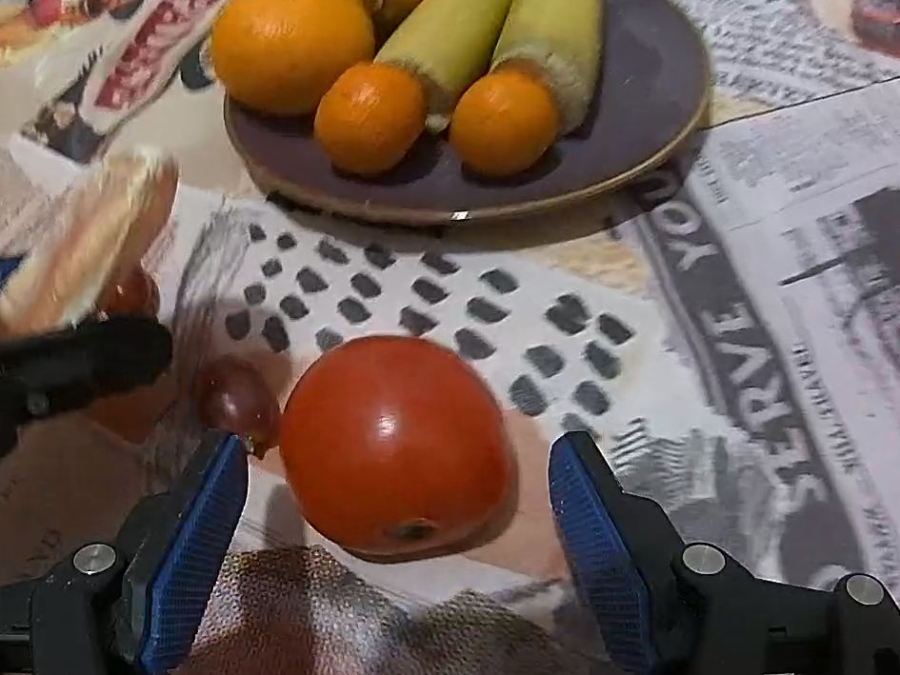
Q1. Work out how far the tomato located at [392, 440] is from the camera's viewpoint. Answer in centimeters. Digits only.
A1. 10.8

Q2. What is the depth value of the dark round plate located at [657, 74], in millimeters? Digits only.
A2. 195

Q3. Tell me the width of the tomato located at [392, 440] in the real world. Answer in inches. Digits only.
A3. 1.8

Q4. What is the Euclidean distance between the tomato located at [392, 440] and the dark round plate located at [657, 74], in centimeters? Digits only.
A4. 17.3

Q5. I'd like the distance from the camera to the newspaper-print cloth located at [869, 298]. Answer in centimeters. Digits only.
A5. 14.2

